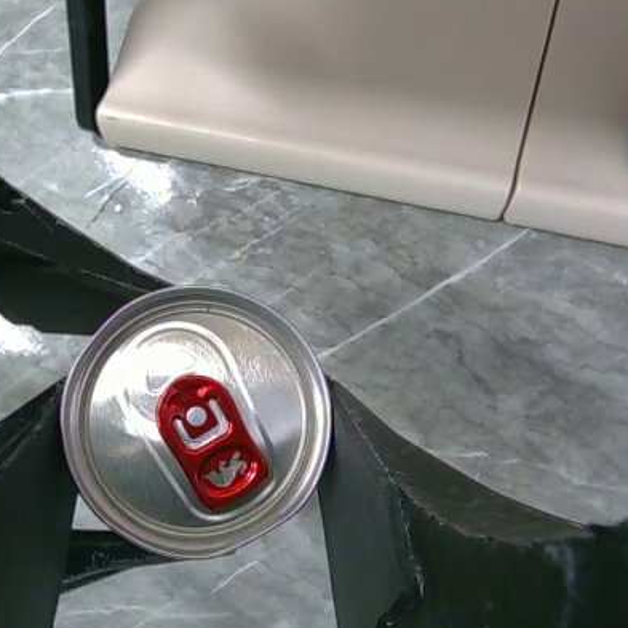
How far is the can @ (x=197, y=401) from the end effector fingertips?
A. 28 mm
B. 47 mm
A
